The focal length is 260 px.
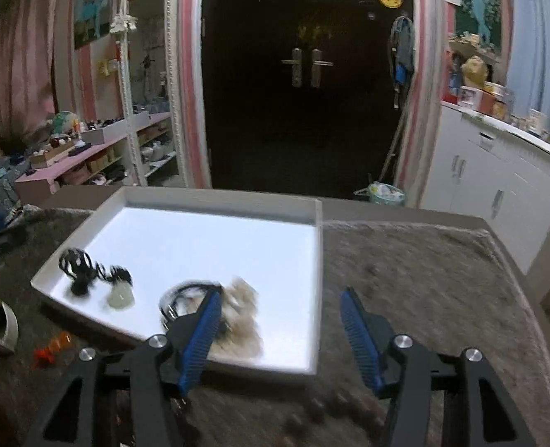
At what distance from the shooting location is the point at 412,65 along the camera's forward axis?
1.271 metres

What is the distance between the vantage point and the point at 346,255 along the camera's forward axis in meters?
0.308

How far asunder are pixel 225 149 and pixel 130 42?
3.644ft

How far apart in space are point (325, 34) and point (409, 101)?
0.721 metres

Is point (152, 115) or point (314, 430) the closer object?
point (314, 430)

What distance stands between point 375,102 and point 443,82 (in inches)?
20.46

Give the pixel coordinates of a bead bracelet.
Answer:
(320,421)

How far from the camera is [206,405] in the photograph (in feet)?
0.516

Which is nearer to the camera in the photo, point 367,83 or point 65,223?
point 65,223

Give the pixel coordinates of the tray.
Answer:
(316, 285)

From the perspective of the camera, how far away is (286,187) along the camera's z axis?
195.4 cm

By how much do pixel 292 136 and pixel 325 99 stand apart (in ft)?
1.160

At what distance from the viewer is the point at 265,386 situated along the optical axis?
17.5 cm

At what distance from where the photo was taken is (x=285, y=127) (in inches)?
66.80

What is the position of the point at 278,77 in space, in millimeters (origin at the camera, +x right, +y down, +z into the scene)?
(19, -981, 1506)

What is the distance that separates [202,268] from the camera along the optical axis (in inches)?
11.18

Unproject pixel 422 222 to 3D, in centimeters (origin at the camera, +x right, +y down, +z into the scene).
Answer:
(24.5, -0.2, 37.2)

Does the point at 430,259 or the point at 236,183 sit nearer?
the point at 430,259

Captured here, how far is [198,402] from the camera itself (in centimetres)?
15.9
